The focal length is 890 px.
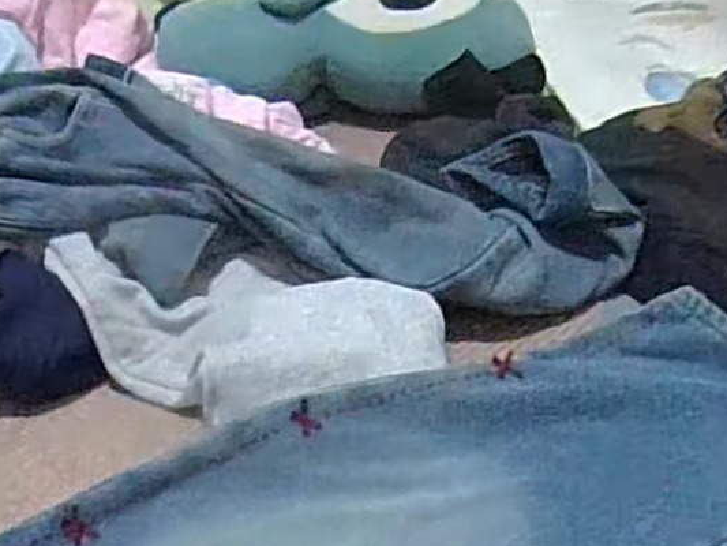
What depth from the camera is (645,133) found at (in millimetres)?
884

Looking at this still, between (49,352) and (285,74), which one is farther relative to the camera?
(285,74)

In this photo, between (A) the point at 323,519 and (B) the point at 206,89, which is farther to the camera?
(B) the point at 206,89

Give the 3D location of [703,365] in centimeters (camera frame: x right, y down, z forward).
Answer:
(23.7, 6.4, 63.1)

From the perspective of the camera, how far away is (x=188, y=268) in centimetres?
71.9

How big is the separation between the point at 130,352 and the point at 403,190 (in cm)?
26.4

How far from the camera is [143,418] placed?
65.6cm

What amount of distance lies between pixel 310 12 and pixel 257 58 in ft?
0.32

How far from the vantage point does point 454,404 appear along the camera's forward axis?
0.60 meters

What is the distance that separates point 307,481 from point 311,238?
0.836ft

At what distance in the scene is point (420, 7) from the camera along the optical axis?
116.9cm

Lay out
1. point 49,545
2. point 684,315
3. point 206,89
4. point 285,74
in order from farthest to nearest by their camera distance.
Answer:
point 285,74, point 206,89, point 684,315, point 49,545

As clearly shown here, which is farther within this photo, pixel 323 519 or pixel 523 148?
pixel 523 148

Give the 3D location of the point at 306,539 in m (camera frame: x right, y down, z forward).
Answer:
(-0.033, 0.154, 0.519)

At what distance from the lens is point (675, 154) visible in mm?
838

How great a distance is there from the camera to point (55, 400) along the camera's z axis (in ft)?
2.21

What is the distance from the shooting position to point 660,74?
4.240ft

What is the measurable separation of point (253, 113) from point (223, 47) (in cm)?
25.2

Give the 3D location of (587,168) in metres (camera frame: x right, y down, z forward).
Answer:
(0.190, -0.089, 0.759)

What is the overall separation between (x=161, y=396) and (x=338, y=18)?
659mm

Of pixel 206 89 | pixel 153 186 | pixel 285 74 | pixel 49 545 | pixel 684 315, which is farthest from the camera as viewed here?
pixel 285 74

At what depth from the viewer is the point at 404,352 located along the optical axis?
641 millimetres

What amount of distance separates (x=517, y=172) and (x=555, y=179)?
0.150 feet
